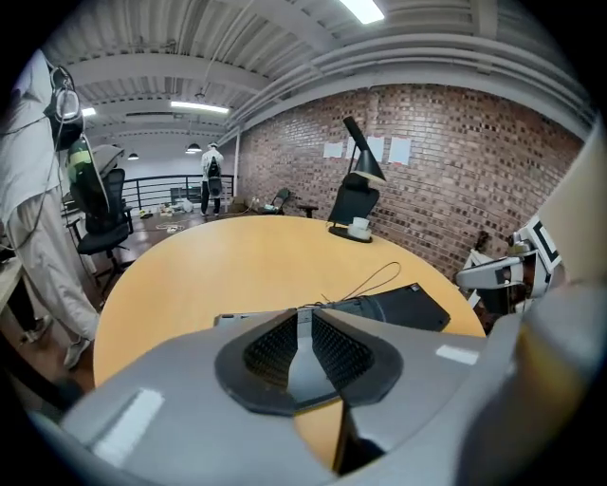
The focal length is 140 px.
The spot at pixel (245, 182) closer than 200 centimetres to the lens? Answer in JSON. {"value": false}
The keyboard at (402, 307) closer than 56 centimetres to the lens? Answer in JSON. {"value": true}
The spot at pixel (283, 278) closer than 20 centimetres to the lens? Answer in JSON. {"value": false}
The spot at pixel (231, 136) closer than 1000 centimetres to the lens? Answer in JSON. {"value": true}
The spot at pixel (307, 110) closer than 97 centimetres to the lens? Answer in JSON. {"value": false}
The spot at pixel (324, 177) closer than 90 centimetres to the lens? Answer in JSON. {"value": false}
